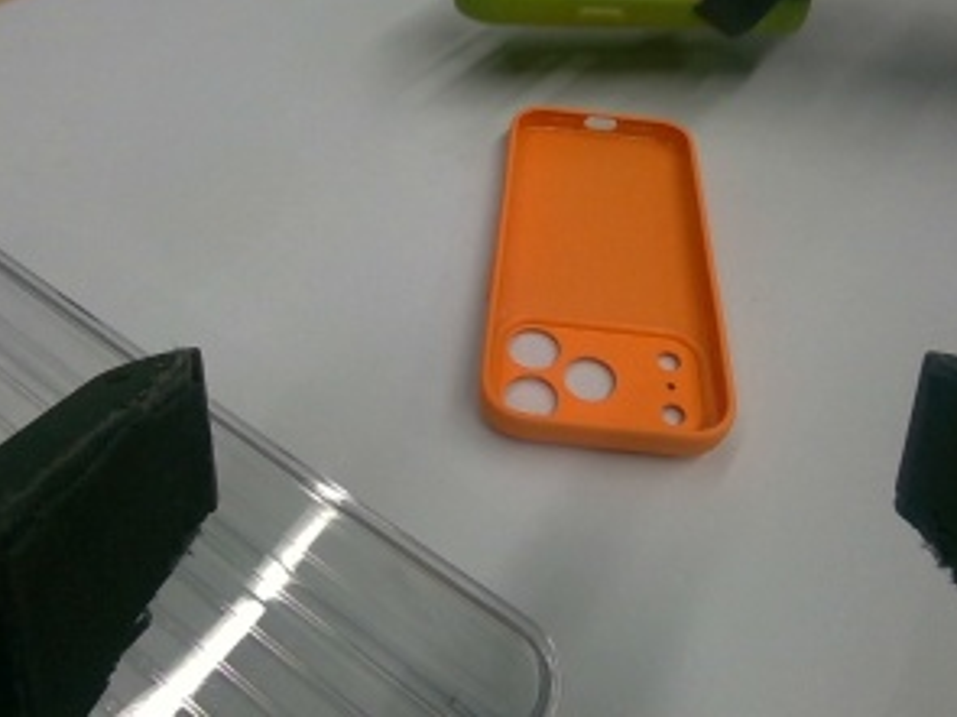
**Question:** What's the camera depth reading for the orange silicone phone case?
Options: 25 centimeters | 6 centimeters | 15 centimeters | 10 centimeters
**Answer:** 25 centimeters

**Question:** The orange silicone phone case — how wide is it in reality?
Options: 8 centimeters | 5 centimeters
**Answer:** 8 centimeters

